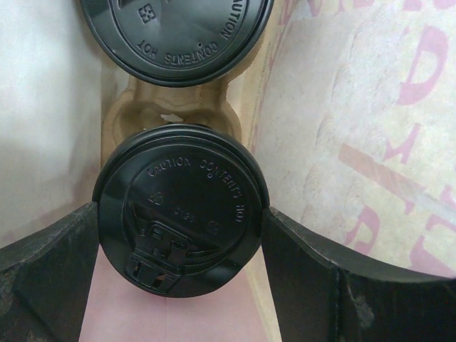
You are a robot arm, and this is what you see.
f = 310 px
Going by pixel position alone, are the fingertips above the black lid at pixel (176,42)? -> no
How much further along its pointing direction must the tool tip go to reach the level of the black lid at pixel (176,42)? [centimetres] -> 4 centimetres
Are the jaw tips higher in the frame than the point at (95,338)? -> yes
